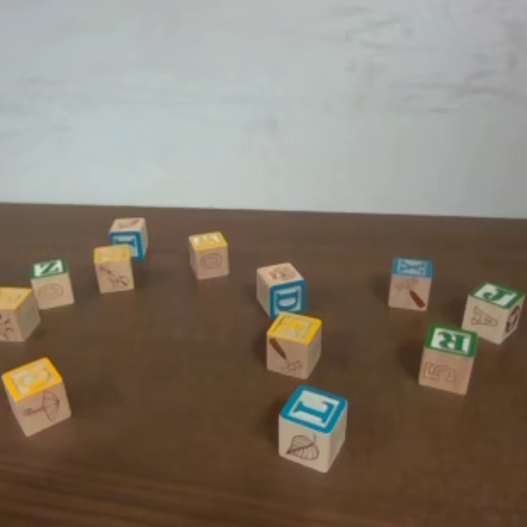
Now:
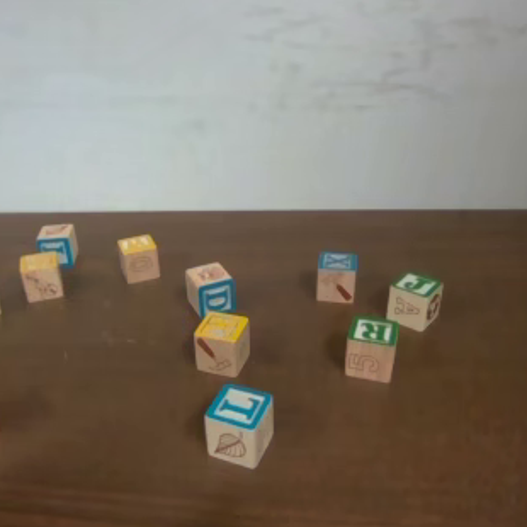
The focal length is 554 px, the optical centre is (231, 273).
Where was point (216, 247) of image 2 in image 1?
[287, 247]
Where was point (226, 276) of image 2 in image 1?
[298, 277]
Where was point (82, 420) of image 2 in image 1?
[154, 412]
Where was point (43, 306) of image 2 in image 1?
[114, 298]
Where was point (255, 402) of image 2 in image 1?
[330, 405]
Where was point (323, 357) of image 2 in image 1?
[396, 365]
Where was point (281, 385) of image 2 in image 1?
[353, 389]
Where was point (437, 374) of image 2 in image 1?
[516, 390]
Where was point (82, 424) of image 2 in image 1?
[154, 415]
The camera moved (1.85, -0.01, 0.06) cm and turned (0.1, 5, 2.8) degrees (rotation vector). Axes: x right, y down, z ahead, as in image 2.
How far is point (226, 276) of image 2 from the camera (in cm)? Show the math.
In image 1: (298, 277)
Lens distortion: small
Corrected for the turn = (298, 277) rotated by (-0.1, -5, -2.8) degrees = (249, 276)
Shift in x = 249 - 226 = 23 px
Pixels from centre = 249 - 231 = 18 px
Depth = (focal length * move right - pixels from centre * move ahead) / shift = (554 * 1.85 - 18 * 0.06) / 23 = (1024.9 - 1.08) / 23 = 1023.82 / 23 = 44.5 cm
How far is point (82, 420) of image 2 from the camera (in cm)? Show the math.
In image 1: (154, 412)
Lens distortion: small
Corrected for the turn = (154, 412) rotated by (-0.1, -5, -2.8) degrees = (111, 420)
Shift in x = 111 - 82 = 29 px
Pixels from centre = 111 - 231 = -120 px
Depth = (focal length * move right - pixels from centre * move ahead) / shift = (554 * 1.85 - (-120) * 0.06) / 29 = (1024.9 - (-7.2)) / 29 = 1032.1 / 29 = 35.6 cm
